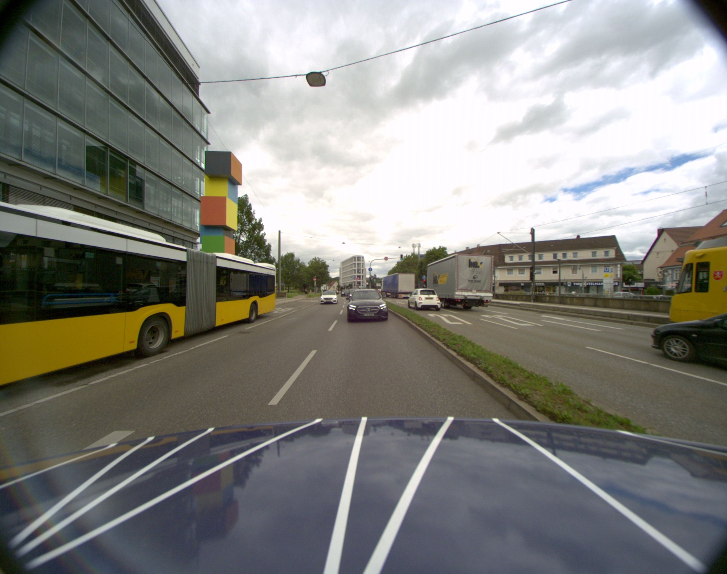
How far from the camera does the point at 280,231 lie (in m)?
41.2

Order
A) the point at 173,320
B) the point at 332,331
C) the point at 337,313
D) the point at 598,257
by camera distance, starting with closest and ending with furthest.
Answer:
the point at 173,320
the point at 332,331
the point at 337,313
the point at 598,257

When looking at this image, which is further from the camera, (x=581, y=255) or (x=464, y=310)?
(x=581, y=255)

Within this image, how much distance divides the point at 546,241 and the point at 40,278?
69.5m

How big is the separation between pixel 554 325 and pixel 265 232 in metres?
38.0

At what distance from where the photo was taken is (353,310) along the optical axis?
11372mm

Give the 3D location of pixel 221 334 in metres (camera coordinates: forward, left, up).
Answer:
(9.78, 5.49, -1.71)

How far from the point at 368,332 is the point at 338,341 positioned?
5.27 feet

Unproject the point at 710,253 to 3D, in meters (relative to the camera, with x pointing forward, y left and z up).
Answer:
(9.55, -12.92, 1.35)

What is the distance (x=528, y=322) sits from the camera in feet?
41.7

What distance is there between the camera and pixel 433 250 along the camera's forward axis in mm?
58174

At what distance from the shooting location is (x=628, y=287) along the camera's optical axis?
4600 cm

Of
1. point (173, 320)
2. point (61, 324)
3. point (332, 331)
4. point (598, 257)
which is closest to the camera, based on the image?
point (61, 324)

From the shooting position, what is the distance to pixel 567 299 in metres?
22.3

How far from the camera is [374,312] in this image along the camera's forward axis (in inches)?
493

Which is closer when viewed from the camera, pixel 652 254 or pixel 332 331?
pixel 332 331

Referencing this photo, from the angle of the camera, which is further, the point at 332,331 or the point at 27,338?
the point at 332,331

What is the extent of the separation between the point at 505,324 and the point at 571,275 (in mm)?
51444

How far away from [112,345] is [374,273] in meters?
35.2

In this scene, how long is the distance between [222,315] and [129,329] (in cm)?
382

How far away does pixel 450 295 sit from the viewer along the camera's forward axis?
57.0 feet

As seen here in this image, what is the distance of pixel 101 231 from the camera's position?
5.08 m

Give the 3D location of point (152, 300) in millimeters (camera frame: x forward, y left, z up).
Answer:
(6207, 5171, -267)
